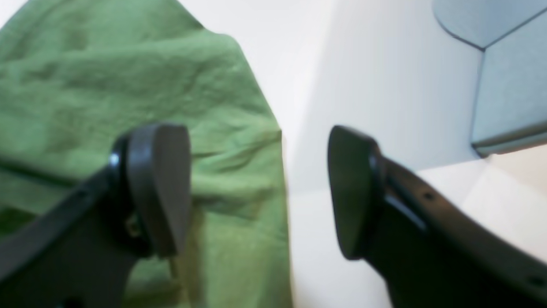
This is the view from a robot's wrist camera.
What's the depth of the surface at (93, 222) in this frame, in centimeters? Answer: 7.3 cm
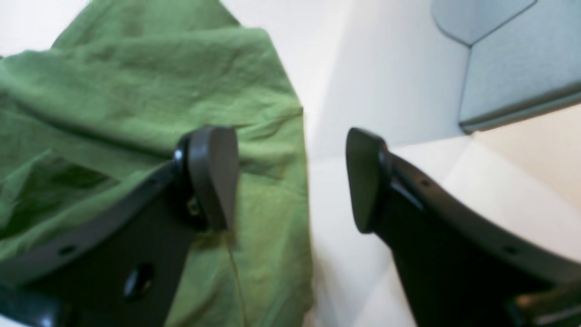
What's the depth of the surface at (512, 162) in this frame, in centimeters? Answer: 29.3 cm
